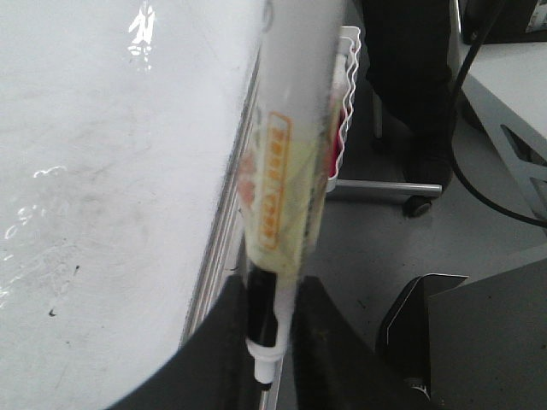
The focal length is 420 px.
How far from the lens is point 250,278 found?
0.100 meters

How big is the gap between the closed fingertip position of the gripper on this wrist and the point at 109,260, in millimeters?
98

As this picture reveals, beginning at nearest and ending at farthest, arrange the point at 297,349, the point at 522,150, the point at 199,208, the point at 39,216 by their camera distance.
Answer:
1. the point at 297,349
2. the point at 39,216
3. the point at 199,208
4. the point at 522,150

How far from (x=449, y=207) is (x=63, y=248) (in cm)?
113.7

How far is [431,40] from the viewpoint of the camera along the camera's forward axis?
2.617 feet

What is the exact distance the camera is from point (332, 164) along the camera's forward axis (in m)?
0.407

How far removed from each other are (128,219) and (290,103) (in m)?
0.141

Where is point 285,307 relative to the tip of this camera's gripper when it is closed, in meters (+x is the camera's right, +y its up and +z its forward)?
(0.003, 0.004, -0.014)

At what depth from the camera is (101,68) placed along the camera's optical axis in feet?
0.682

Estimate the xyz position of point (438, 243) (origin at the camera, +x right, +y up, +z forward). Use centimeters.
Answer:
(43.3, -14.5, 111.4)

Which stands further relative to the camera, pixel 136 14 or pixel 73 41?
pixel 136 14

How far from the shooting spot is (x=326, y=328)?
8.6 centimetres

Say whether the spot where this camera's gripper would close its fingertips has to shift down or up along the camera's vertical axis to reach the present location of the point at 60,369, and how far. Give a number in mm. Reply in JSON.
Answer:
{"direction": "down", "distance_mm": 36}

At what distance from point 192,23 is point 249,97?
0.178 feet

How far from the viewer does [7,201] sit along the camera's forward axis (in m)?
0.166

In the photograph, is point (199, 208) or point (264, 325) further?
point (199, 208)

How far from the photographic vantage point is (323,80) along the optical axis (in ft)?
0.244

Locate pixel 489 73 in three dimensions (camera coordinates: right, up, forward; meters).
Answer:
(0.197, 0.105, 0.390)

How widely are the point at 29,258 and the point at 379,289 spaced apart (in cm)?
100.1

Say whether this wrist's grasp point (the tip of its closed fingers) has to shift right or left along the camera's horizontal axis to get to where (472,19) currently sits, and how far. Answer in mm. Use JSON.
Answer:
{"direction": "right", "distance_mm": 183}

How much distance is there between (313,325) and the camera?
0.285 feet

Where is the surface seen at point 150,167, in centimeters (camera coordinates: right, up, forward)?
(-6.1, 1.0, 20.8)

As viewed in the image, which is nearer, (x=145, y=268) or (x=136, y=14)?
(x=145, y=268)

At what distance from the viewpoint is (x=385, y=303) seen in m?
1.050

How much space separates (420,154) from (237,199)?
1039mm

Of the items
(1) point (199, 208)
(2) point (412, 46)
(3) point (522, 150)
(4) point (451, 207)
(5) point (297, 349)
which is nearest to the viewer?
(5) point (297, 349)

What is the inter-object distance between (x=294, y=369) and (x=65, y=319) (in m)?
0.105
